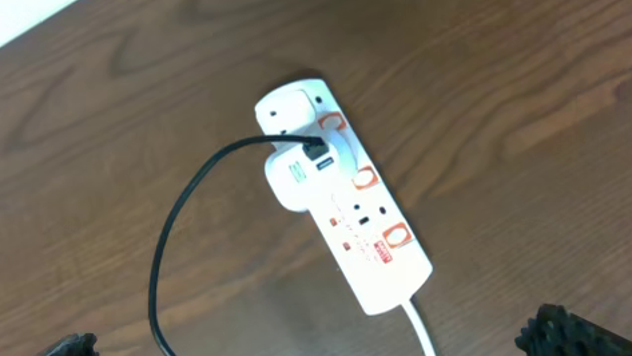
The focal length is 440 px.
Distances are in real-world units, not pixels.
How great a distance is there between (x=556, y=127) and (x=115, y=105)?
1.343 feet

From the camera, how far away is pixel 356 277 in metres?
0.351

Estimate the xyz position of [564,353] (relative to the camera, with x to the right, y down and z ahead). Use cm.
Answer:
(4.6, 3.2, 8.0)

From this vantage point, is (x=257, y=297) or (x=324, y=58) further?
(x=324, y=58)

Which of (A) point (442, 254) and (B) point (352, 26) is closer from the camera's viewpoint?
(A) point (442, 254)

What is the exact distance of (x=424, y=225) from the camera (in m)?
0.378

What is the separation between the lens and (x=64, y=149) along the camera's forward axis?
16.74 inches

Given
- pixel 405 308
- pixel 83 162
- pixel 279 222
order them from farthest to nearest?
pixel 83 162 > pixel 279 222 > pixel 405 308

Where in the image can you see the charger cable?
(154, 283)

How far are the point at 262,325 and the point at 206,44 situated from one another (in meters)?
0.272

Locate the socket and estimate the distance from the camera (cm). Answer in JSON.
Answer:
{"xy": [348, 202], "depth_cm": 36.1}

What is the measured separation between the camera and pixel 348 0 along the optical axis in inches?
16.47

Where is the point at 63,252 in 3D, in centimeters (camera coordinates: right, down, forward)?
(-24.7, 7.2, 40.8)

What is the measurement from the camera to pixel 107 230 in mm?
406

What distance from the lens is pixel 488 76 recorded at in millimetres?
395

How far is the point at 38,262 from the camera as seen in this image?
0.409 m

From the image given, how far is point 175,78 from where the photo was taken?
1.392 ft

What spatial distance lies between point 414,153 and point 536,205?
11.0cm

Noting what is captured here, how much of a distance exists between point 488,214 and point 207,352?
0.898ft
